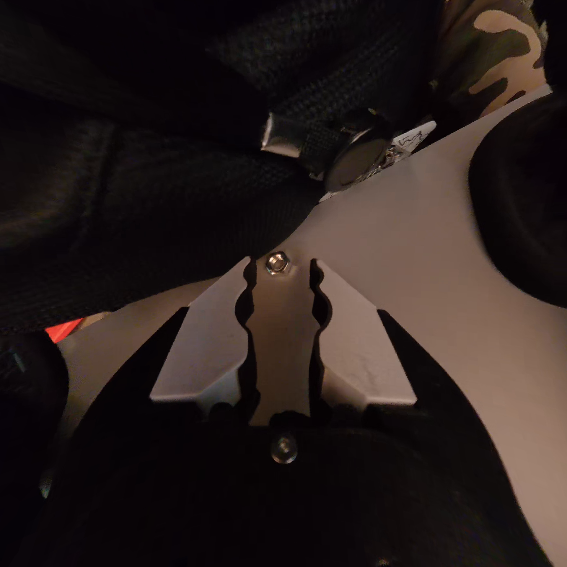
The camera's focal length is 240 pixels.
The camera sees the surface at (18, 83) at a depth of 2.5 inches.
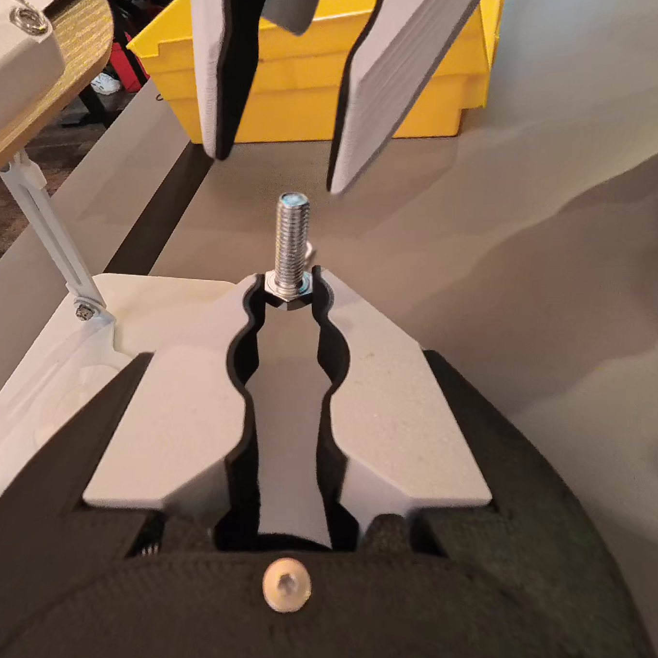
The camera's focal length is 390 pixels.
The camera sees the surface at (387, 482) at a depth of 2.7 inches.
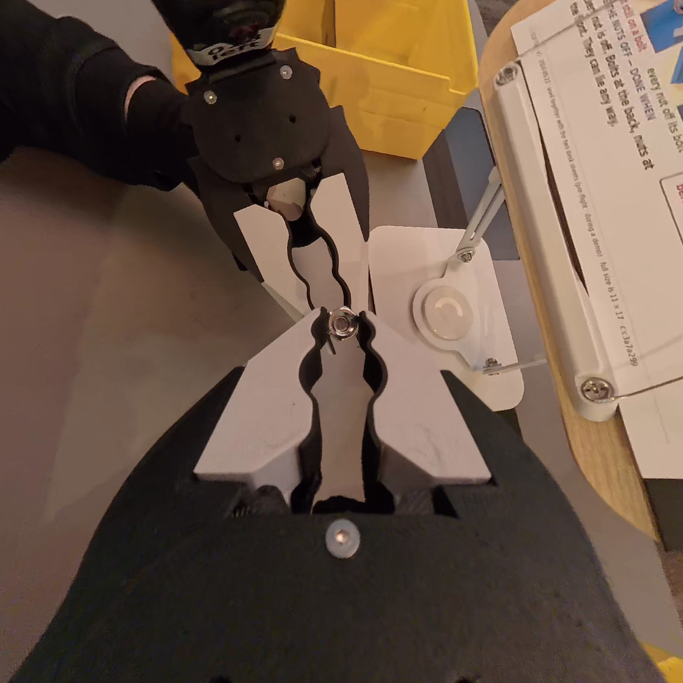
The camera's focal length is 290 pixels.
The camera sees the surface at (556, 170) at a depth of 6.5 inches.
